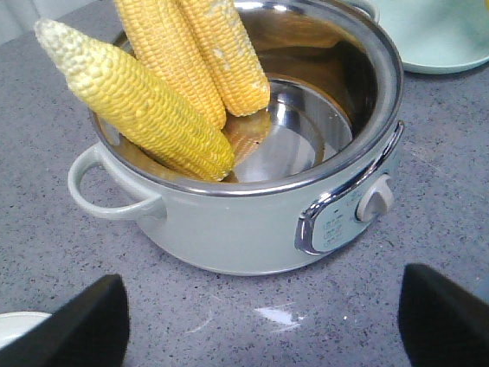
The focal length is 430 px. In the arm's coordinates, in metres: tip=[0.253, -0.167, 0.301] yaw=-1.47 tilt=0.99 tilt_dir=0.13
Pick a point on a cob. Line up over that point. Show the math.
Cob: at (157, 32)
Going straight down, the gripper lands: below the picture
Error right in the picture ~ -0.084 m
Error up in the picture ~ 0.246 m
Picture right, in the arm's axes = (cos(yaw), sin(yaw)) = (cos(-1.47), sin(-1.47)) = (0.101, -0.995)
Picture up, in the arm's axes = (-sin(yaw), cos(yaw)) = (0.995, 0.101)
Move = error right * picture right + error up * picture up = -0.084 * (0.101, -0.995) + 0.246 * (0.995, 0.101) = (0.236, 0.108) m
Target = tip + move = (0.253, -0.167) + (0.236, 0.108) = (0.489, -0.059) m
Length of the move = sqrt(0.236**2 + 0.108**2) = 0.260 m
Lined up to begin with (within 0.02 m)? 0.260 >= 0.02, so no
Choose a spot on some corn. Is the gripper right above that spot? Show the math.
Corn: at (118, 86)
Going straight down, the gripper lands: below the picture
Error right in the picture ~ -0.088 m
Error up in the picture ~ 0.153 m
Picture right, in the arm's axes = (cos(yaw), sin(yaw)) = (cos(-1.47), sin(-1.47)) = (0.101, -0.995)
Picture up, in the arm's axes = (-sin(yaw), cos(yaw)) = (0.995, 0.101)
Move = error right * picture right + error up * picture up = -0.088 * (0.101, -0.995) + 0.153 * (0.995, 0.101) = (0.143, 0.103) m
Target = tip + move = (0.253, -0.167) + (0.143, 0.103) = (0.396, -0.064) m
Length of the move = sqrt(0.143**2 + 0.103**2) = 0.176 m
Lined up (within 0.02 m)? 0.176 >= 0.02, so no
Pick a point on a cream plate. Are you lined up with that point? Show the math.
Cream plate: at (11, 325)
Going straight down, the gripper lands: below the picture
Error right in the picture ~ -0.198 m
Error up in the picture ~ 0.061 m
Picture right, in the arm's axes = (cos(yaw), sin(yaw)) = (cos(-1.47), sin(-1.47)) = (0.101, -0.995)
Picture up, in the arm's axes = (-sin(yaw), cos(yaw)) = (0.995, 0.101)
Move = error right * picture right + error up * picture up = -0.198 * (0.101, -0.995) + 0.061 * (0.995, 0.101) = (0.041, 0.203) m
Target = tip + move = (0.253, -0.167) + (0.041, 0.203) = (0.294, 0.036) m
Length of the move = sqrt(0.041**2 + 0.203**2) = 0.207 m
Lined up (within 0.02 m)? 0.207 >= 0.02, so no
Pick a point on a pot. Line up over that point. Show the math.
Pot: at (312, 188)
Going straight down, the gripper lands: below the picture
Error right in the picture ~ 0.028 m
Error up in the picture ~ 0.112 m
Picture right, in the arm's axes = (cos(yaw), sin(yaw)) = (cos(-1.47), sin(-1.47)) = (0.101, -0.995)
Picture up, in the arm's axes = (-sin(yaw), cos(yaw)) = (0.995, 0.101)
Move = error right * picture right + error up * picture up = 0.028 * (0.101, -0.995) + 0.112 * (0.995, 0.101) = (0.114, -0.017) m
Target = tip + move = (0.253, -0.167) + (0.114, -0.017) = (0.367, -0.184) m
Length of the move = sqrt(0.114**2 + (-0.017)**2) = 0.115 m
Lined up to begin with (within 0.02 m)? 0.115 >= 0.02, so no
